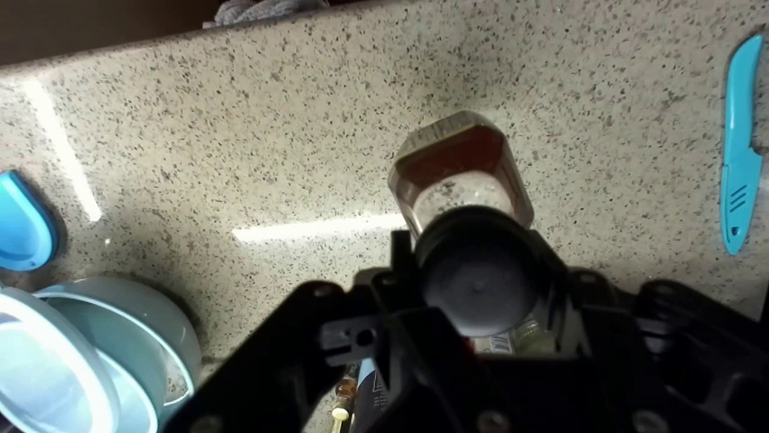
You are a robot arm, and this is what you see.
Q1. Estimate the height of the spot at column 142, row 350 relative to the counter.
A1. Roughly 0.094 m

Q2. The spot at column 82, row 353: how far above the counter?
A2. Roughly 0.131 m

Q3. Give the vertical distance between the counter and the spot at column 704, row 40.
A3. Roughly 0.000 m

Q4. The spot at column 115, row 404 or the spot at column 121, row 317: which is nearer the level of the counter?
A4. The spot at column 121, row 317

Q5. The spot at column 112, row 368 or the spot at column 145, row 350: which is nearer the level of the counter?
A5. The spot at column 145, row 350

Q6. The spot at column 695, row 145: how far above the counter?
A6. Roughly 0.000 m

